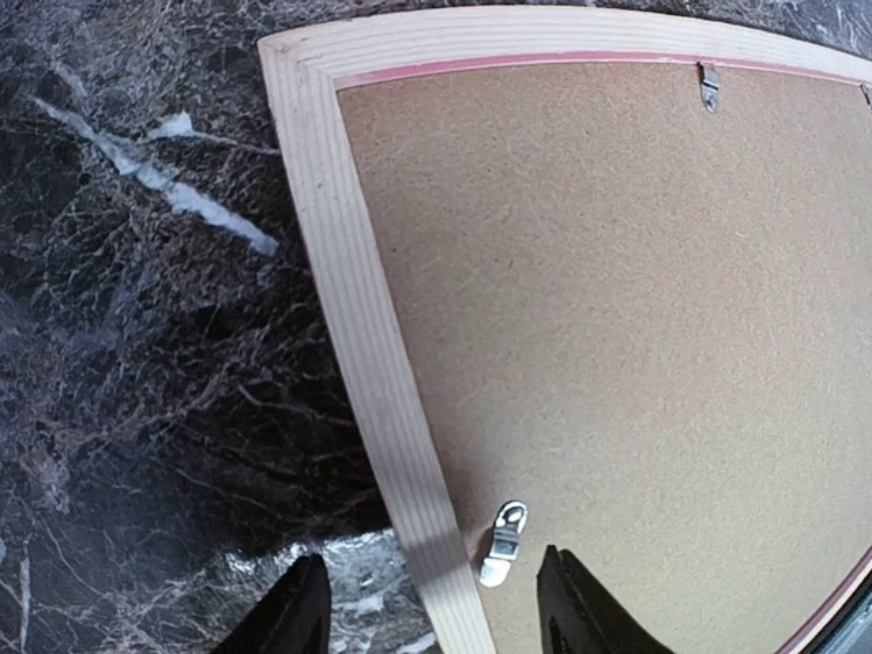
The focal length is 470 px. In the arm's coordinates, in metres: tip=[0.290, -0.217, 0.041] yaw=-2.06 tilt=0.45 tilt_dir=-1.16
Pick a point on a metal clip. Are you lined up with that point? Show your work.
Metal clip: at (510, 521)
Going straight down, the gripper lands at: (422, 553)
Offset right in the image ≈ 0.028 m
Offset up in the image ≈ -0.001 m
Image right, in the arm's axes = (cos(yaw), sin(yaw)) = (cos(-2.06), sin(-2.06)) = (-0.470, -0.883)
Image up, in the arm's axes = (-sin(yaw), cos(yaw)) = (0.883, -0.470)
Move = offset right × image right + offset up × image up = 0.028 × (-0.470, -0.883) + (-0.001) × (0.883, -0.470) = (-0.014, -0.024) m
Target = tip + move = (0.290, -0.217) + (-0.014, -0.024) = (0.276, -0.241) m
Length of the move = √((-0.014)² + (-0.024)²) = 0.028 m
Lined up (within 0.02 m)? 0.028 ≥ 0.02, so no
